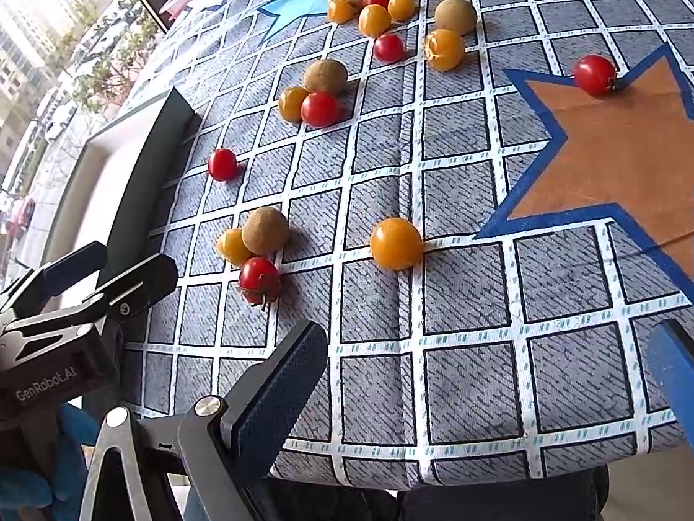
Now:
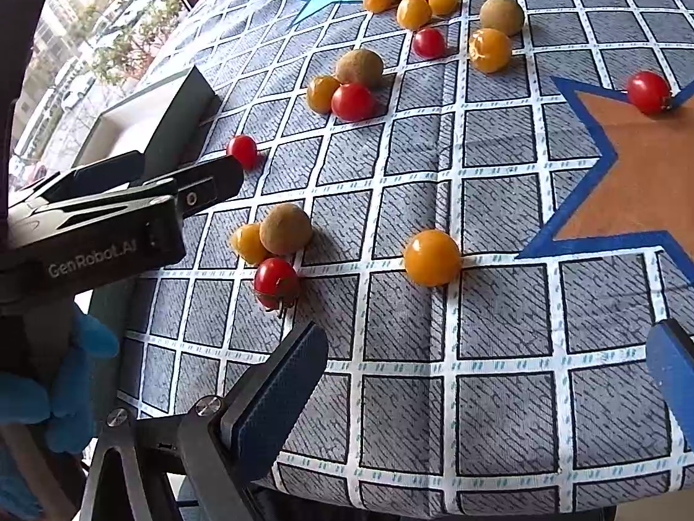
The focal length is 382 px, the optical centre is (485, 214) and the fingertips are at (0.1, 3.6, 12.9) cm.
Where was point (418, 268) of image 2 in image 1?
[383, 254]
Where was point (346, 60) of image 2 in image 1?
[313, 70]
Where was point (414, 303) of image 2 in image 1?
[383, 287]
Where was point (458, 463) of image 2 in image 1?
[429, 432]
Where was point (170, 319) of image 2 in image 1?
[165, 326]
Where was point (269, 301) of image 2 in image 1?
[253, 296]
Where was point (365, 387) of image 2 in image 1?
[343, 368]
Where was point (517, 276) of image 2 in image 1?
[475, 255]
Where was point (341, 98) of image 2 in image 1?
[309, 107]
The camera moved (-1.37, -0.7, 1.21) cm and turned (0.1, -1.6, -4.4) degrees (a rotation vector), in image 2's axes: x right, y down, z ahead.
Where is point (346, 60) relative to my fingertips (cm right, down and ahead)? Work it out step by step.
Same point in image 1: (313, 70)
Lens distortion: too large to triangulate
Depth ≈ 19.6 cm
Right of the camera ≈ -8.0 cm
Down from the camera ≈ -8.8 cm
Offset = (right, down, depth) - fingertips = (-8.0, -8.8, 19.6) - (0.1, 3.6, 12.9) = (-8.1, -12.4, 6.7) cm
Between the fingers? no
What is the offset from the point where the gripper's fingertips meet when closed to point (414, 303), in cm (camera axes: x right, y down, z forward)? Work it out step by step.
Same point in image 1: (383, 287)
Lens distortion: too large to triangulate
Depth ≈ 14.6 cm
Right of the camera = (x - centre x) · depth / focal length = (414 - 485) · 14.6 / 382 = -2.7 cm
Down from the camera = (y - centre y) · depth / focal length = (303 - 214) · 14.6 / 382 = 3.4 cm
Offset = (right, down, depth) - fingertips = (-2.7, 3.4, 14.6) - (0.1, 3.6, 12.9) = (-2.8, -0.2, 1.7) cm
Between the fingers? no
